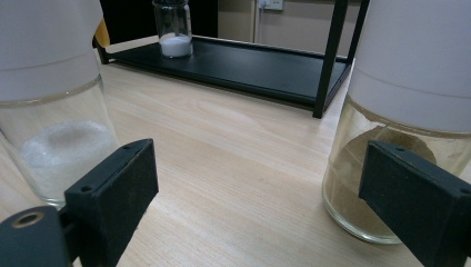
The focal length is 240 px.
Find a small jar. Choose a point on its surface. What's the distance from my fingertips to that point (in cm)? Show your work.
Where the fingertips would meet: pixel (254, 147), depth ≈ 11.2 cm
Small jar: pixel (177, 49), depth ≈ 42.3 cm
Forward = object depth - fingertip depth = 42.3 - 11.2 = 31.1 cm
Right of the fingertips ≈ -11.1 cm
Down from the fingertips ≈ -15.4 cm
Distance = sqrt(forward^2 + right^2 + down^2) = sqrt(31.1^2 + (-11.1)^2 + (-15.4)^2) = 36.4 cm
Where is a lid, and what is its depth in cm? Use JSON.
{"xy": [411, 80], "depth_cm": 9.4}
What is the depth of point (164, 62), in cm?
41.1
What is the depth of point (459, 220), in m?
0.060
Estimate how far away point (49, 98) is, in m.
0.119
